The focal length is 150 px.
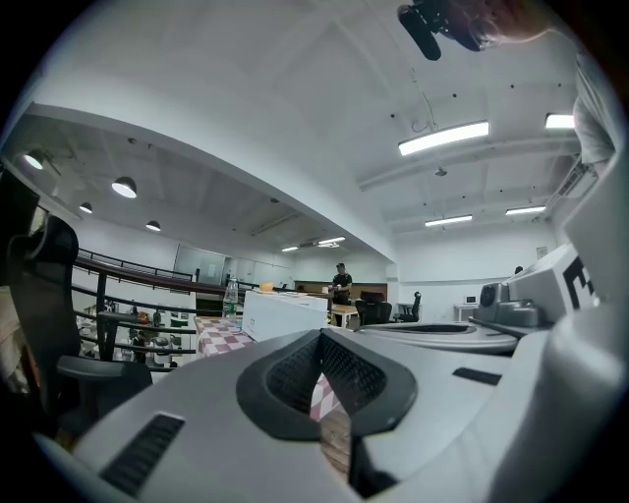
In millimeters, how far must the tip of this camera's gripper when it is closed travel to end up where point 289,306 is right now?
482

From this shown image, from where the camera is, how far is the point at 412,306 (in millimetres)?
3995

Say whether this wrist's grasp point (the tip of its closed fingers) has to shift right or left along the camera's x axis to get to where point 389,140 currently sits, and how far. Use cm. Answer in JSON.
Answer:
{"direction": "right", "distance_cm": 130.9}

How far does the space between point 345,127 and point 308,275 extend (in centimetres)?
553.7

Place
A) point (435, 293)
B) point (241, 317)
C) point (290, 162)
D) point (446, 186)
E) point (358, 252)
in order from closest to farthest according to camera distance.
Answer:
1. point (241, 317)
2. point (290, 162)
3. point (446, 186)
4. point (435, 293)
5. point (358, 252)

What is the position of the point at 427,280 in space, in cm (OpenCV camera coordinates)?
(367.8, 82.6, 421.4)

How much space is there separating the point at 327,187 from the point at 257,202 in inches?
95.73

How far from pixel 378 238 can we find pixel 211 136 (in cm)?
405.4

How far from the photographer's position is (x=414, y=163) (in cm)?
230.4

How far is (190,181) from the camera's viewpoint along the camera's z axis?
2851 millimetres

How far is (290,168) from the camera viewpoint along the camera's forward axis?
1.817 metres

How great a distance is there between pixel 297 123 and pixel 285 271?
18.549 ft

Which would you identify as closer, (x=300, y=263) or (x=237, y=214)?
(x=237, y=214)

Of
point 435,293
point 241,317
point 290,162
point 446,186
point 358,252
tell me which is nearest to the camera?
point 241,317

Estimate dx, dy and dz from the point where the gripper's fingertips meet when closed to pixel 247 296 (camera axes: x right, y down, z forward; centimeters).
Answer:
(-42.2, 19.4, 72.7)

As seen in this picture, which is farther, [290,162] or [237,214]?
[237,214]

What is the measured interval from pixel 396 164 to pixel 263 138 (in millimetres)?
2574

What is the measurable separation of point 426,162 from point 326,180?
1983 mm

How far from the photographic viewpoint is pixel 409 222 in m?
4.322

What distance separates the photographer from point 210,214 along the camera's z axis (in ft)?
14.606

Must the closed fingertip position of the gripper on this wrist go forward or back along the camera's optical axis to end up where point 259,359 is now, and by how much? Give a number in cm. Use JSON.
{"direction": "back", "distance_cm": 4.7}

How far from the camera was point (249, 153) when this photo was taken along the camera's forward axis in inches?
54.49

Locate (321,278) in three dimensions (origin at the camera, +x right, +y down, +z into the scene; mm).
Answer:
(268, 995, 6339)

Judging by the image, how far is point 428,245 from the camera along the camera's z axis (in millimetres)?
4364

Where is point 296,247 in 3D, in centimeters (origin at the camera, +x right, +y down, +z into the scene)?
(-83.6, -36.5, 637.4)

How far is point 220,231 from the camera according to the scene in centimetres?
515.2
